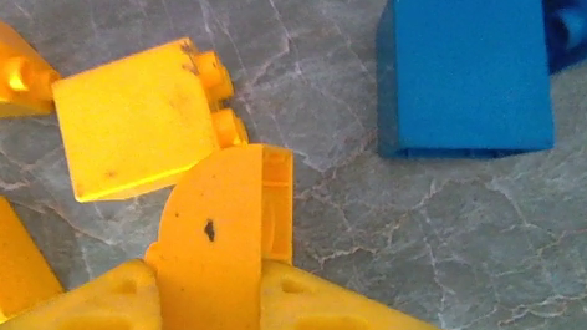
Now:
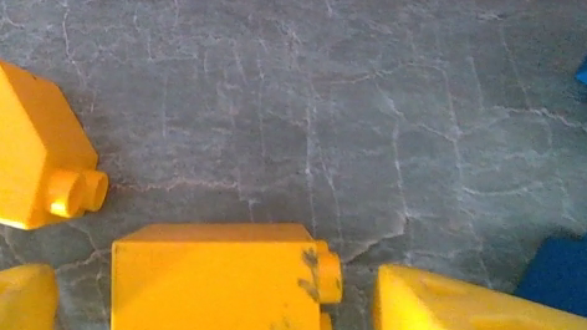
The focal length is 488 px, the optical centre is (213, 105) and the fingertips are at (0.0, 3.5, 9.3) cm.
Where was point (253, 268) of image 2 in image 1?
[149, 67]
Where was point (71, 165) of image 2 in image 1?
[20, 55]
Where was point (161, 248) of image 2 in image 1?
[86, 75]
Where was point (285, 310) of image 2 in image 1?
[177, 88]
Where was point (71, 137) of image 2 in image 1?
[22, 48]
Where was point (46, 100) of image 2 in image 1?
out of view
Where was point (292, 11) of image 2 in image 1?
out of view
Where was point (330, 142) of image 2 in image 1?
[218, 3]
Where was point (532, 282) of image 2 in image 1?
[382, 32]
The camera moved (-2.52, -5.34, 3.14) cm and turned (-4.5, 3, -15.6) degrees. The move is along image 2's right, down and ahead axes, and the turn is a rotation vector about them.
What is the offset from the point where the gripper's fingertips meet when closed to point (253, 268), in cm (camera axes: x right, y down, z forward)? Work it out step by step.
Match in image 1: (149, 67)
Lens distortion: small
With the camera's turn undone = (149, 67) rotated by (4.5, -3, 15.6) degrees = (140, 8)
Disparity in y = 8 − 268 = -260 px
Pixels from centre = 8 − 105 = -97 px
Depth = (focal length × move down − pixels from centre × move ahead) ÷ disparity = (488 × (-5.34) − (-97) × 3.14) ÷ (-260) = (-2605.92 − (-304.58)) ÷ (-260) = -2301.34 ÷ (-260) = 8.9 cm
Right of the camera = (x − centre x) × depth ÷ focal length = (253 − 213) × 8.9 ÷ 488 = 0.7 cm
Down from the camera = (y − centre y) × depth ÷ focal length = (268 − 105) × 8.9 ÷ 488 = 3.0 cm
From the fingertips = (right, down, depth) − fingertips = (0.7, 3.0, 8.9) − (0.0, 3.5, 9.3) = (0.7, -0.5, -0.4) cm
Would the fingertips close on that exact spot? yes
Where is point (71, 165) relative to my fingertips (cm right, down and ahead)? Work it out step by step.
Match in image 1: (20, 55)
Lens distortion: small
With the camera's turn undone = (20, 55) rotated by (4.5, -3, 15.6) degrees = (14, -41)
Disparity in y = -41 − 165 = -206 px
Pixels from centre = -41 − 105 = -146 px
Depth = (focal length × move down − pixels from centre × move ahead) ÷ disparity = (488 × (-5.34) − (-146) × 3.14) ÷ (-206) = (-2605.92 − (-458.44)) ÷ (-206) = -2147.48 ÷ (-206) = 10.4 cm
Right of the camera = (x − centre x) × depth ÷ focal length = (71 − 213) × 10.4 ÷ 488 = -3.0 cm
Down from the camera = (y − centre y) × depth ÷ focal length = (165 − 105) × 10.4 ÷ 488 = 1.3 cm
From the fingertips = (right, down, depth) − fingertips = (-3.0, 1.3, 10.4) − (0.0, 3.5, 9.3) = (-3.0, -2.2, 1.1) cm
Would the fingertips close on that exact spot? no
